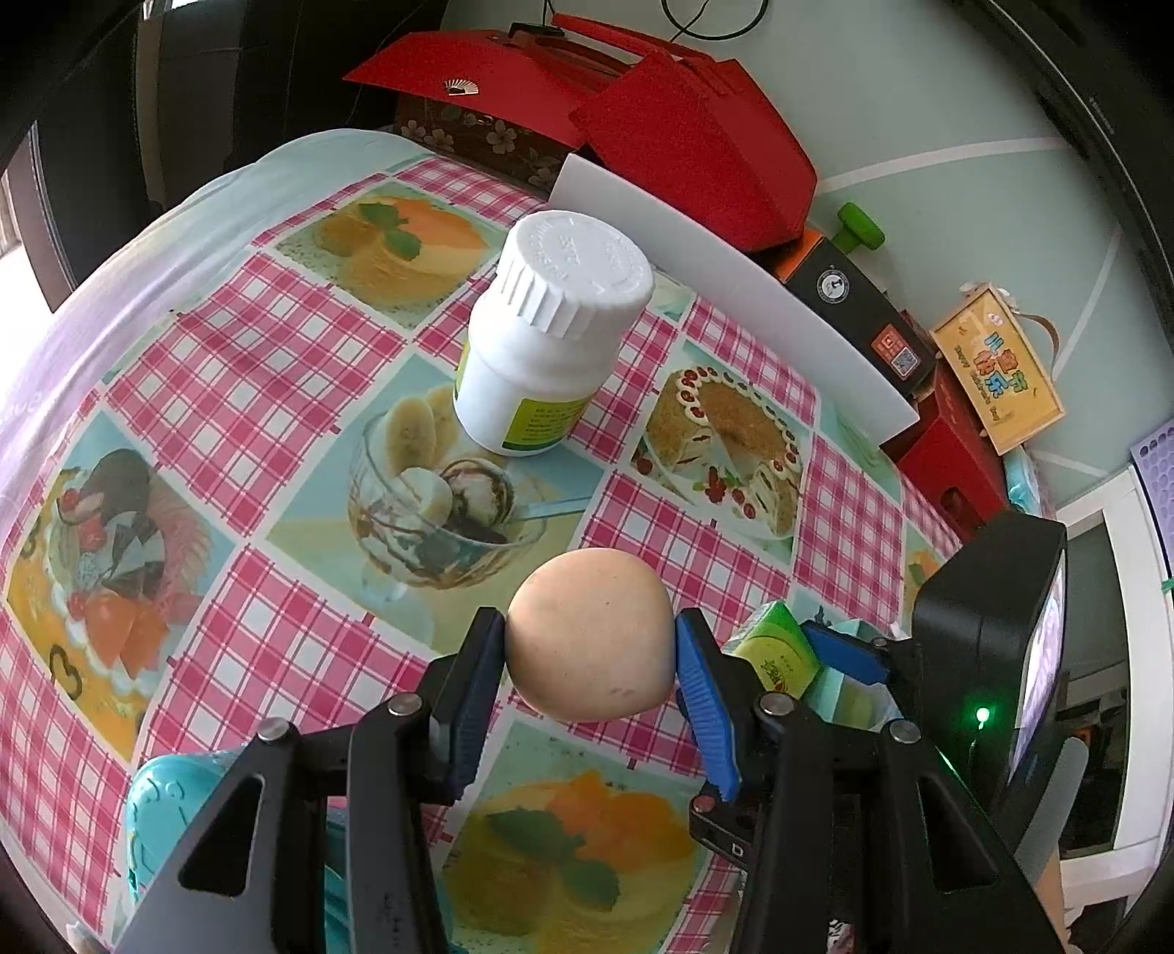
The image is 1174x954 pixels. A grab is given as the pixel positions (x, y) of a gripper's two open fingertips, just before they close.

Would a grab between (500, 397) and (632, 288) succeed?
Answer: Yes

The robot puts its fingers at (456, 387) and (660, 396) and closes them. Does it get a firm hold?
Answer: No

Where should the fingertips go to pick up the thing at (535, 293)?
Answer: [[462, 275], [643, 364]]

